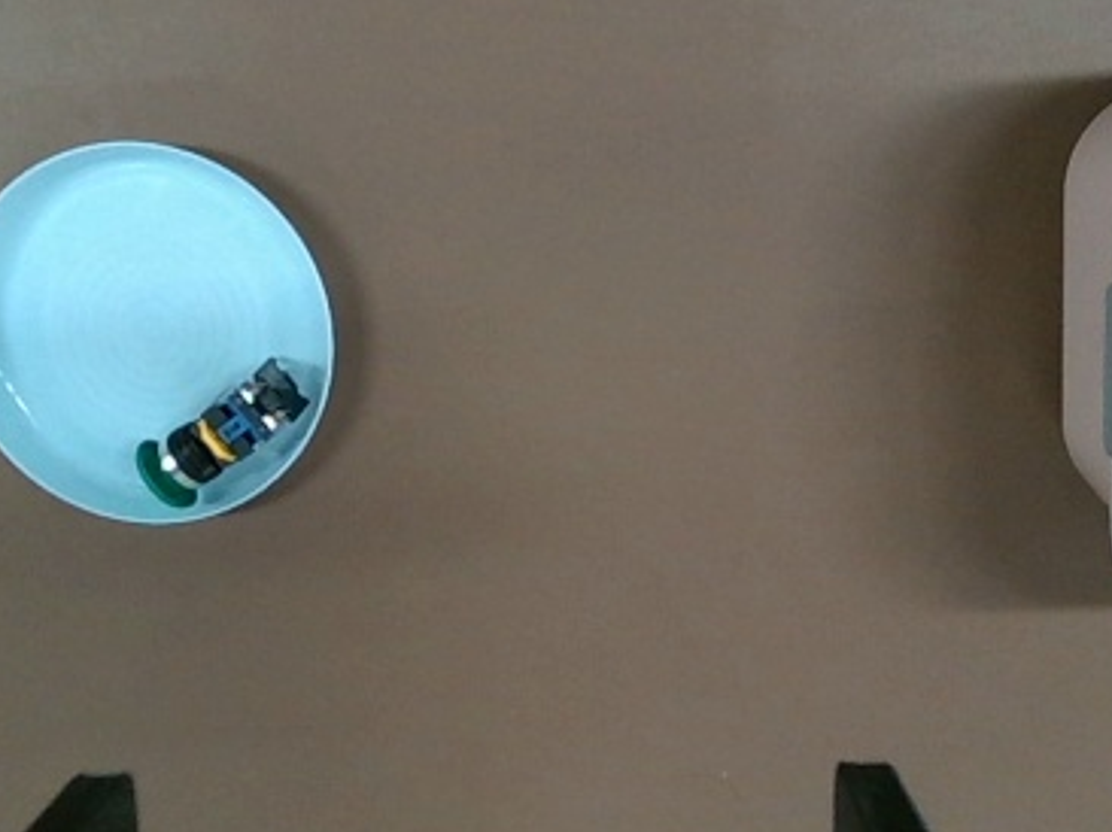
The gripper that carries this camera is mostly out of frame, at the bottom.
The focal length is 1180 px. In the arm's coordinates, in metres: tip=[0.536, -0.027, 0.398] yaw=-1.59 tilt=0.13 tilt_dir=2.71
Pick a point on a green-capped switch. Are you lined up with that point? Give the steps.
Green-capped switch: at (220, 444)
Where the gripper would land: (592, 299)
Offset right in the picture ~ -0.171 m
Offset up in the picture ~ -0.059 m
Picture right, in the arm's axes = (cos(yaw), sin(yaw)) = (cos(-1.59), sin(-1.59)) = (-0.019, -1.000)
Picture up, in the arm's axes = (-sin(yaw), cos(yaw)) = (1.000, -0.019)
Move = offset right * picture right + offset up * picture up = -0.171 * (-0.019, -1.000) + (-0.059) * (1.000, -0.019) = (-0.056, 0.172) m
Goal = tip + move = (0.536, -0.027) + (-0.056, 0.172) = (0.480, 0.145) m
Length of the move = sqrt((-0.056)**2 + 0.172**2) = 0.181 m
Lined up (within 0.02 m)? 0.181 >= 0.02, so no
